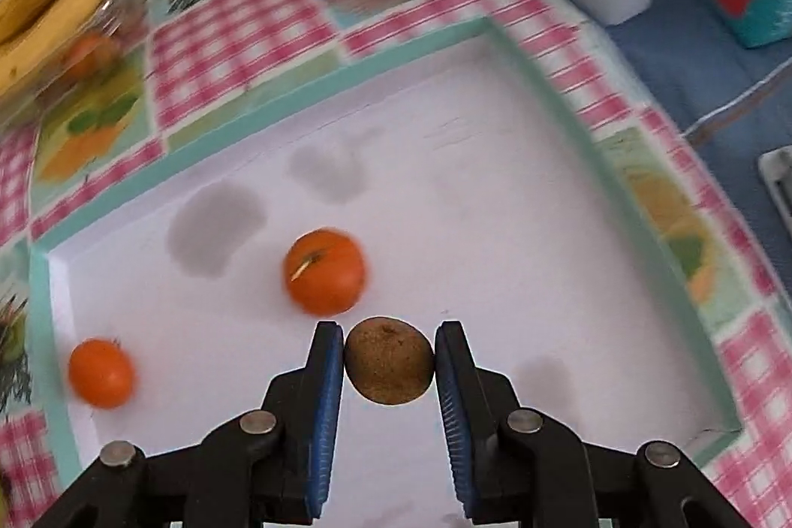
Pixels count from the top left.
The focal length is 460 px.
If this scene were split into depth-ordered layers for compositing, would the layer for the brown fruit near (x=387, y=357) sit below the layer for the fruit group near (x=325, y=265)? Format: JSON
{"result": "no"}
To get the brown fruit near (x=387, y=357) sharp after focusing on the fruit group, would the focus have to move farther out? Format: JSON
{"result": "no"}
